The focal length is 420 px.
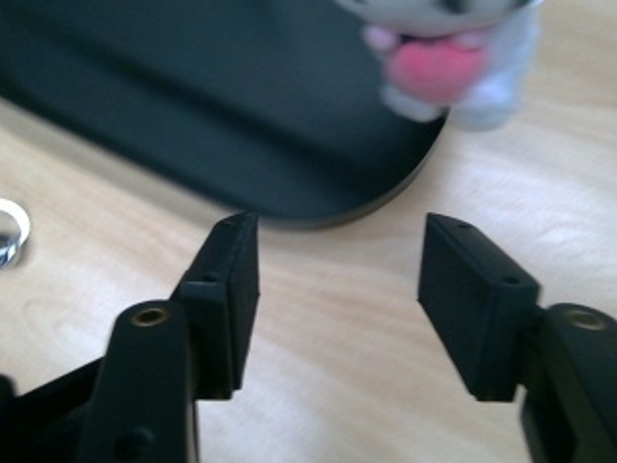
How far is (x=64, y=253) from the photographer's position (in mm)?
223

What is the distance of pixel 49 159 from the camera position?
23.4cm

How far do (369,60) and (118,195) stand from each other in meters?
0.152

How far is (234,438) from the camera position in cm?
19.7

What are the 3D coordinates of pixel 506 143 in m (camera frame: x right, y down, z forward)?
(0.097, -0.043, 0.206)

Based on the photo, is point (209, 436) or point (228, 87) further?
point (228, 87)

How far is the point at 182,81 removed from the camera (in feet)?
0.756

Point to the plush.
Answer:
(448, 58)

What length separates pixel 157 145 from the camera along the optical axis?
22.7cm

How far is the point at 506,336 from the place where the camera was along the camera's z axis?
0.249 feet

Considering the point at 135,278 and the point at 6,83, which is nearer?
the point at 135,278

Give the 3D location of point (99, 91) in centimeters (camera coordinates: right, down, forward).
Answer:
(-11.9, -7.9, 23.6)

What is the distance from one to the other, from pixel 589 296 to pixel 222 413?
178 mm

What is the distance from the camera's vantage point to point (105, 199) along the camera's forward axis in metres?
0.226

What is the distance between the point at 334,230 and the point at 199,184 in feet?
0.247

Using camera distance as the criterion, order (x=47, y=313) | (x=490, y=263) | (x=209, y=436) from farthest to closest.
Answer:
1. (x=47, y=313)
2. (x=209, y=436)
3. (x=490, y=263)

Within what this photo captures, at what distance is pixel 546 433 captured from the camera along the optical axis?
6.6 cm
